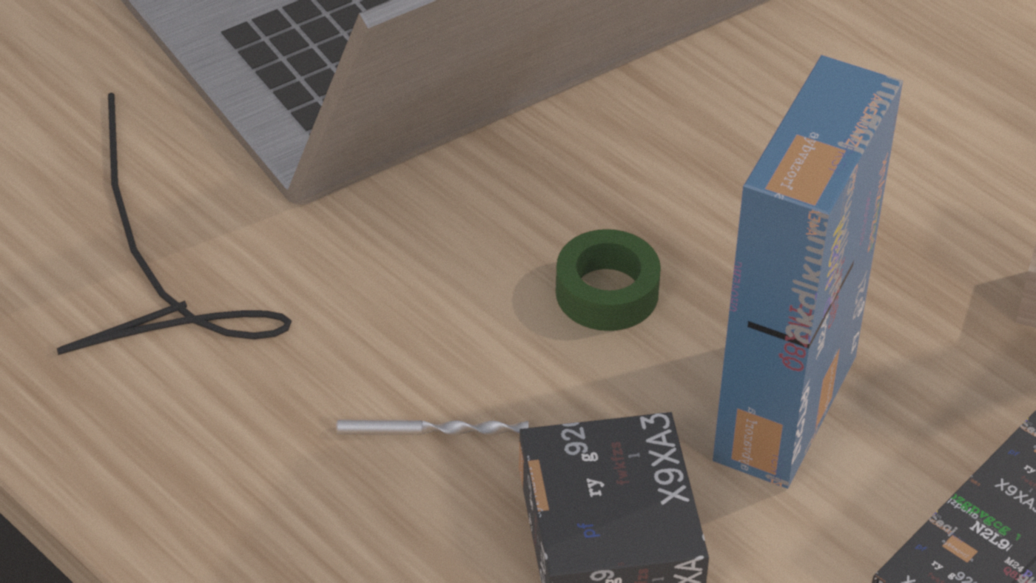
the spot at pixel [358, 144] range from camera - 1.21 m
distant one of the spot at pixel [707, 221], the spot at pixel [786, 278] - the spot at pixel [707, 221]
the box at [804, 268] camera depth - 1.02 m
Euclidean distance the spot at pixel [358, 144] to the box at [804, 268] - 0.28 m
depth margin the spot at pixel [895, 143] over the spot at pixel [318, 524] - 0.18 m
the spot at pixel [604, 17] depth value - 1.23 m
viewer distance to the spot at pixel [868, 302] - 1.21 m
